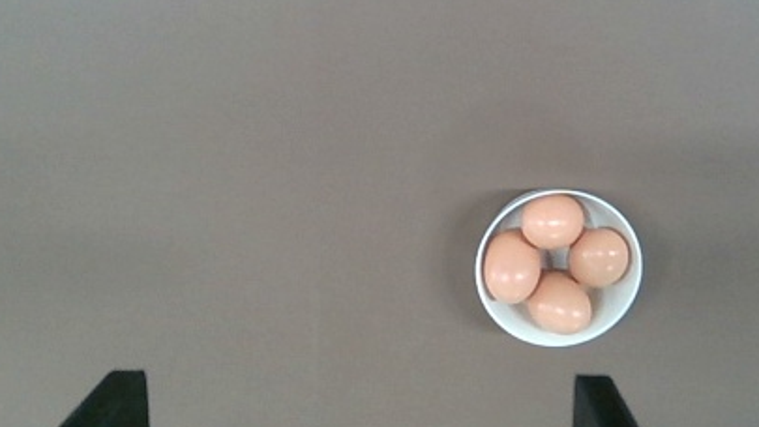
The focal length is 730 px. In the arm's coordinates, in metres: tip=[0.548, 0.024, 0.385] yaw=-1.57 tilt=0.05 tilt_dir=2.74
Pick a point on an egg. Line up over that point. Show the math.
Egg: at (557, 306)
Spot straight below the gripper: (406, 121)
Offset right in the image ≈ 0.107 m
Offset up in the image ≈ -0.126 m
Image right, in the arm's axes = (cos(yaw), sin(yaw)) = (cos(-1.57), sin(-1.57)) = (0.001, -1.000)
Image up, in the arm's axes = (-sin(yaw), cos(yaw)) = (1.000, 0.001)
Move = offset right * image right + offset up * image up = 0.107 * (0.001, -1.000) + (-0.126) * (1.000, 0.001) = (-0.126, -0.107) m
New position = tip + move = (0.548, 0.024) + (-0.126, -0.107) = (0.422, -0.083) m
Distance to move = sqrt((-0.126)^2 + (-0.107)^2) = 0.165 m
Lined up before moving (within 0.02 m)? 0.165 >= 0.02, so no
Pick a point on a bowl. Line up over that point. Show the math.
Bowl: at (611, 300)
Spot straight below the gripper: (406, 121)
Offset right in the image ≈ 0.150 m
Offset up in the image ≈ -0.130 m
Image right, in the arm's axes = (cos(yaw), sin(yaw)) = (cos(-1.57), sin(-1.57)) = (0.001, -1.000)
Image up, in the arm's axes = (-sin(yaw), cos(yaw)) = (1.000, 0.001)
Move = offset right * image right + offset up * image up = 0.150 * (0.001, -1.000) + (-0.130) * (1.000, 0.001) = (-0.130, -0.150) m
New position = tip + move = (0.548, 0.024) + (-0.130, -0.150) = (0.418, -0.126) m
Distance to move = sqrt((-0.130)^2 + (-0.150)^2) = 0.198 m
Lined up before moving (within 0.02 m)? 0.198 >= 0.02, so no
